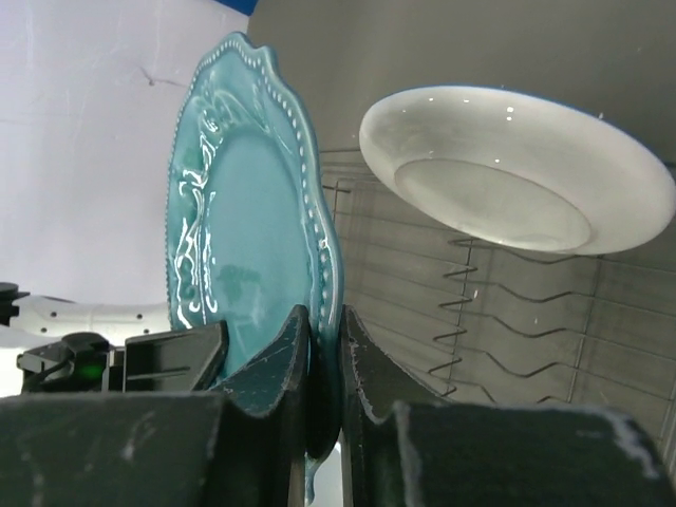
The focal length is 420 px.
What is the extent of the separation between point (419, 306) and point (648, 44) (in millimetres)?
297

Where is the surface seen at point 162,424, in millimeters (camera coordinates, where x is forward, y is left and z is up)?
(33, 14, -13)

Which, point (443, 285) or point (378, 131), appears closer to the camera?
point (378, 131)

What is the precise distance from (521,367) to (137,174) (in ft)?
2.343

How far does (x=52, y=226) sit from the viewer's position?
711mm

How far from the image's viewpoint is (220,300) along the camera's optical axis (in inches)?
9.43

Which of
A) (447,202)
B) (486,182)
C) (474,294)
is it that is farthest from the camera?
(474,294)

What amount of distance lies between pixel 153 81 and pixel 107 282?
1.295ft

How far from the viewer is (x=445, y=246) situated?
0.434 metres

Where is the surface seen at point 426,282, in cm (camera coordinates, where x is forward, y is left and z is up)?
(45.1, -9.6, -2.8)

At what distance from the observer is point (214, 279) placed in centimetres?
24.4

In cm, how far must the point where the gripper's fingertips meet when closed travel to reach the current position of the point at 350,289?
38.6

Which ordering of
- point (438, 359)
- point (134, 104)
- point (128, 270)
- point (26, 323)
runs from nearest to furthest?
point (438, 359)
point (26, 323)
point (134, 104)
point (128, 270)

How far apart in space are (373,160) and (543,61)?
19.5 centimetres

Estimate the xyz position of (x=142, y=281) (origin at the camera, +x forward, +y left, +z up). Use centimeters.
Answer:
(86.3, 41.0, -5.1)

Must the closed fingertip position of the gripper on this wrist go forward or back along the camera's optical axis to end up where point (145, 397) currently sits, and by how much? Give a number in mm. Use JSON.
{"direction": "back", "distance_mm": 114}

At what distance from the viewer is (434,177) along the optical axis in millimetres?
275

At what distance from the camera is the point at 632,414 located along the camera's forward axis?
31.8cm

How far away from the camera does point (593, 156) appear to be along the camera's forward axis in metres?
0.190

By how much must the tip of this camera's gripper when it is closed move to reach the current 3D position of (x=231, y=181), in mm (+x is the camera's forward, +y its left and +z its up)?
(68, 52, 60)

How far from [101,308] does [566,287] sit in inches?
21.44

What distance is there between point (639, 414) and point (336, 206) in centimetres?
37.9

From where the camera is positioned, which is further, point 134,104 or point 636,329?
point 134,104

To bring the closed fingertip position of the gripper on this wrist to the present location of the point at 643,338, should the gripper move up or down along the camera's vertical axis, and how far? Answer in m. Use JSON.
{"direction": "down", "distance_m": 0.042}

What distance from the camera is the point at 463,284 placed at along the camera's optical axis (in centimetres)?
41.9

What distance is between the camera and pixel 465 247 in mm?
417
